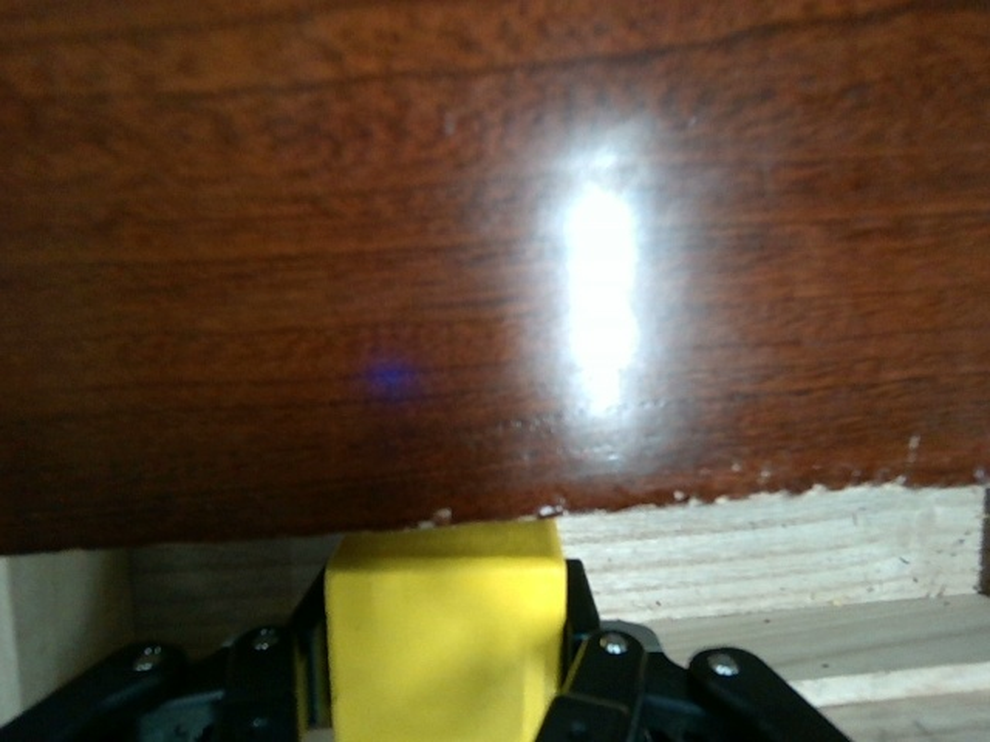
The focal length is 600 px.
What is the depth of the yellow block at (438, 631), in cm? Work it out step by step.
Physical span: about 4.9 cm
Endpoints: (327, 631), (562, 631)
Apparent span = 562 - 327 = 235 px
Distance from the camera = focal length * physical span / apparent span = 600 * 4.9 / 235 = 12.5 cm
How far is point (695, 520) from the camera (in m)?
0.20
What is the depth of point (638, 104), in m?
0.10
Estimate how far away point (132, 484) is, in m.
0.10
